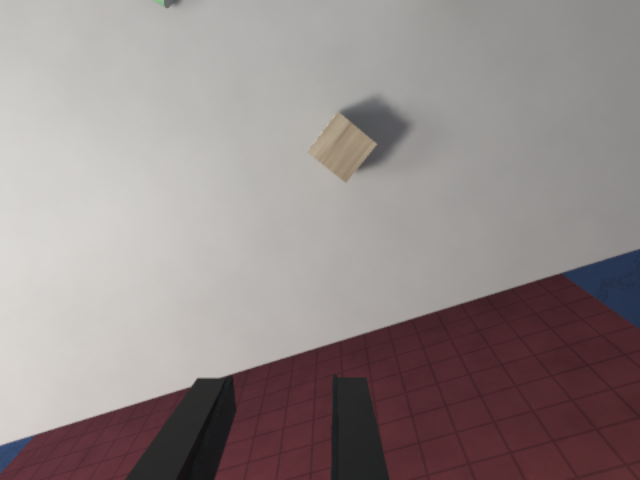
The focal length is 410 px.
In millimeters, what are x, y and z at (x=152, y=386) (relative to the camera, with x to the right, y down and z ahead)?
(-167, 146, 421)

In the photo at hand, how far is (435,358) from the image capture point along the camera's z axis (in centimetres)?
59.2

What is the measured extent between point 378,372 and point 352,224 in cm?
32.5

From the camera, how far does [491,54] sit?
32.2 centimetres

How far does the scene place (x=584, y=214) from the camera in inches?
14.10

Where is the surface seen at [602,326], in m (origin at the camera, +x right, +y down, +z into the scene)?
(0.371, 0.113, 0.532)

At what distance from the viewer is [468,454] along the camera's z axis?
429 millimetres

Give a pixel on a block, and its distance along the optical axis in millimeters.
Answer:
(342, 147), 310 millimeters

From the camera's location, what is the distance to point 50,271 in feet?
1.27

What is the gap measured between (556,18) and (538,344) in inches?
15.80

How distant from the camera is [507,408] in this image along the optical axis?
1.523 feet

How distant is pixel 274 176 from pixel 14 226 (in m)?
0.23

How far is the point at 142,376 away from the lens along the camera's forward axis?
41.8 cm

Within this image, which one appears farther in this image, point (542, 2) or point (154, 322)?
point (154, 322)

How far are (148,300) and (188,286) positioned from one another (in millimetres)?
41

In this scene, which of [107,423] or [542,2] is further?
[107,423]

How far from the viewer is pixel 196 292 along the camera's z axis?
0.39 metres

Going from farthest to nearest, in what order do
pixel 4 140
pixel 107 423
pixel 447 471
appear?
1. pixel 107 423
2. pixel 447 471
3. pixel 4 140
